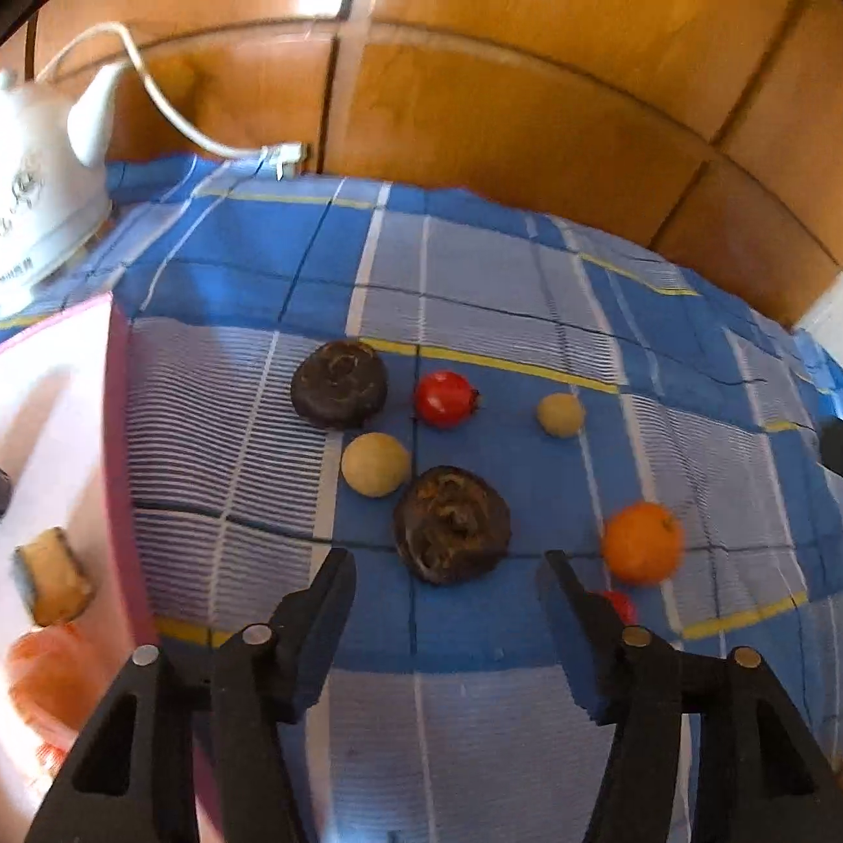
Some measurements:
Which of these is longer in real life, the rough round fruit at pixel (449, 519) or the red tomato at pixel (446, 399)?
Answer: The rough round fruit.
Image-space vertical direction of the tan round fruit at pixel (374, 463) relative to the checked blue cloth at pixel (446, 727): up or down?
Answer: Up.
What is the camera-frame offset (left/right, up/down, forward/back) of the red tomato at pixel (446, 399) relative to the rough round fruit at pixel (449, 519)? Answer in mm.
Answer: Left 1 millimetre; up 49 millimetres; forward 34 millimetres.
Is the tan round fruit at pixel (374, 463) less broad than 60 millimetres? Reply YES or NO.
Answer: YES.
